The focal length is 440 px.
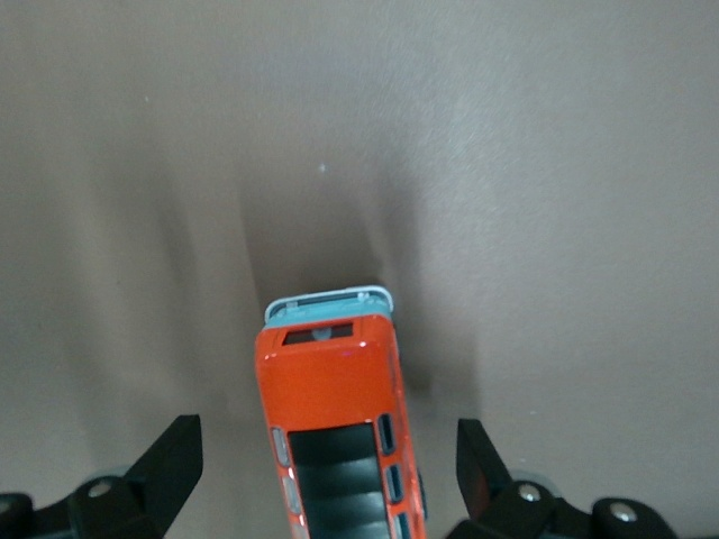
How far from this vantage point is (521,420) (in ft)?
0.620

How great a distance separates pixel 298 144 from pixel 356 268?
0.178 ft

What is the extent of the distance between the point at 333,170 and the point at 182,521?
175 millimetres

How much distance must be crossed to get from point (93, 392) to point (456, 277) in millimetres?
165

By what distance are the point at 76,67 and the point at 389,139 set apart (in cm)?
12.3

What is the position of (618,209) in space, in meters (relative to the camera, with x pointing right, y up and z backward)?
(0.102, 0.025, -0.171)

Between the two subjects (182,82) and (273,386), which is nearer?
(273,386)

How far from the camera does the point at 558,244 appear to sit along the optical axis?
174mm

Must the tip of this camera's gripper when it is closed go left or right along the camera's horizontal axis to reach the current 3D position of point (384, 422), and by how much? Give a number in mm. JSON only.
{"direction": "right", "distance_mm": 18}

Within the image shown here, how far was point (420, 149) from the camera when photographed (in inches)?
6.63

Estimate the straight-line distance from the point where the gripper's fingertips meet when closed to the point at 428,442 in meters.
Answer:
0.051

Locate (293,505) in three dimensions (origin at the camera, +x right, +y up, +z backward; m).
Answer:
(-0.022, -0.077, -0.141)

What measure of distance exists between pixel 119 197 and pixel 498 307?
160mm

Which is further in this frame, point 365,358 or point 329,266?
point 329,266

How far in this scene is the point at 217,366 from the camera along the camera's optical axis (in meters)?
0.187

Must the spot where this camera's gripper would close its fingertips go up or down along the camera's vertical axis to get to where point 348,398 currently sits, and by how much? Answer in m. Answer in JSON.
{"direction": "up", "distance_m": 0.021}

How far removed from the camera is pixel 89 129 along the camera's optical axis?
16.9cm

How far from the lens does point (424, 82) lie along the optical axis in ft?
0.537

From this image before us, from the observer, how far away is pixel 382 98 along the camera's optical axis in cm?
16.5

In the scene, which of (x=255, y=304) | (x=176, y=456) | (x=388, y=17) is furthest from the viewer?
(x=255, y=304)

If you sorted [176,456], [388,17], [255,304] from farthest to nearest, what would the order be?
1. [255,304]
2. [388,17]
3. [176,456]

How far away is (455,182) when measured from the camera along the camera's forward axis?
0.170 meters

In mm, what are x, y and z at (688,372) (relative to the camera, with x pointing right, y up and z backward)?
(139, -43, -184)

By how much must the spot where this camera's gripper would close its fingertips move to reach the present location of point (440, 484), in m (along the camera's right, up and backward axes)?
(0.046, -0.037, -0.031)

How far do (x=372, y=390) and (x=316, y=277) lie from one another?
0.061 meters

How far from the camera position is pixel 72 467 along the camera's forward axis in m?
0.197

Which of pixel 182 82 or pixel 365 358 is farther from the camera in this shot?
pixel 182 82
